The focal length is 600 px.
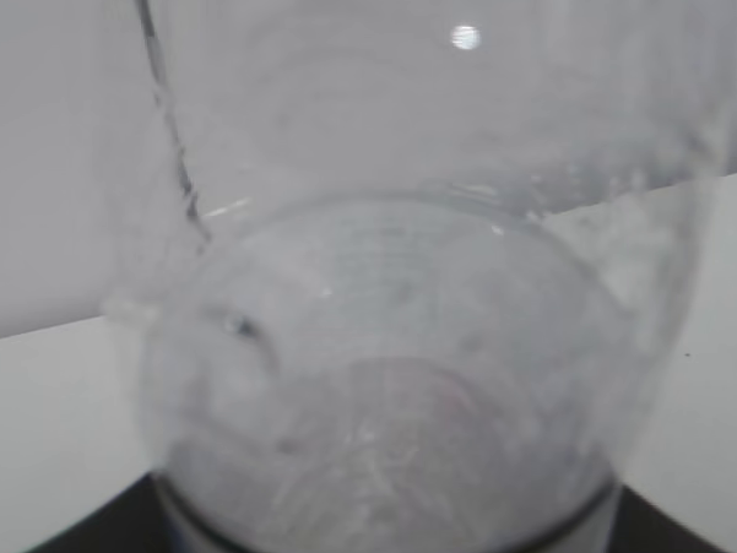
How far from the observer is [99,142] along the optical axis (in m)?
0.347

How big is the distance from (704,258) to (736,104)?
19.1cm

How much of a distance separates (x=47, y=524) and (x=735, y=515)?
0.851 feet

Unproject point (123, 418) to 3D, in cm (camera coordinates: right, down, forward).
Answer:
(-11.7, 6.8, 29.4)

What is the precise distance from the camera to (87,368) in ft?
1.085

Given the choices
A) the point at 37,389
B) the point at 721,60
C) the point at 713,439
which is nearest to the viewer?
the point at 713,439

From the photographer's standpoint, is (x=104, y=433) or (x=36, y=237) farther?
(x=36, y=237)

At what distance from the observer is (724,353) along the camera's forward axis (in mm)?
299

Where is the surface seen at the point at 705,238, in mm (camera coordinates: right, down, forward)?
(224, -25, 402)

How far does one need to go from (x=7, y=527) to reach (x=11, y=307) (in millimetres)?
181

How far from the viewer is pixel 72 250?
0.378 metres

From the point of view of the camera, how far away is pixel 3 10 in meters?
0.309

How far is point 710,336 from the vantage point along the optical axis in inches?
12.25

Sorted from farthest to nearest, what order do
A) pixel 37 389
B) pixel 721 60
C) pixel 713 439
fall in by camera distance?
pixel 721 60 > pixel 37 389 > pixel 713 439

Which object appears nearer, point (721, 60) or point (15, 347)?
point (15, 347)

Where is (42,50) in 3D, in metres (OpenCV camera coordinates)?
(-0.174, -0.121, 0.322)

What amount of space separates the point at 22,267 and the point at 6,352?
0.177 ft

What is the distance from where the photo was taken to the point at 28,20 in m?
0.314

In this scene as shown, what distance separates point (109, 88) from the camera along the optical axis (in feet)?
1.099

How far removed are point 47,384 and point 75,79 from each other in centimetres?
16.5

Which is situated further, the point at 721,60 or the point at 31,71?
the point at 721,60

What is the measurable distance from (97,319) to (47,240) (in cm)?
5.6

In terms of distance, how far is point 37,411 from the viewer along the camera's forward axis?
0.302 metres
